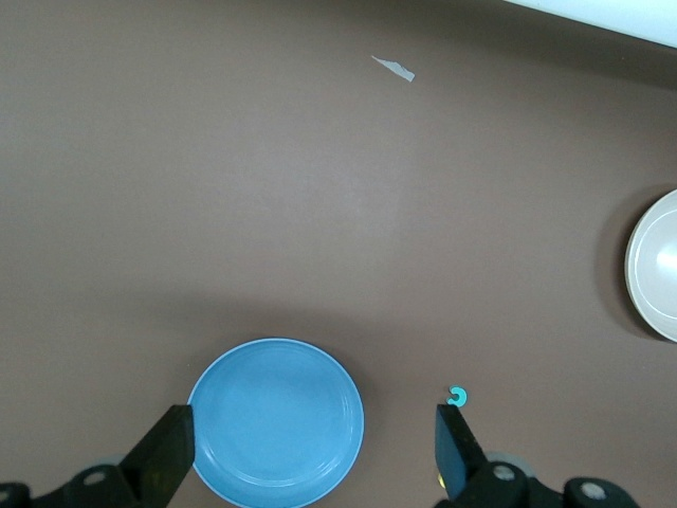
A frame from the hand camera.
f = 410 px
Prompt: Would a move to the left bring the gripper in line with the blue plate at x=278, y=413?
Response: yes

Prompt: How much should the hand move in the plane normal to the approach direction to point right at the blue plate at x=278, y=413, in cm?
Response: left by 6.3 centimeters, down by 14.4 centimeters

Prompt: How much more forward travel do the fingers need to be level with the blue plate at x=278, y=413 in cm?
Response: ~29.8 centimeters

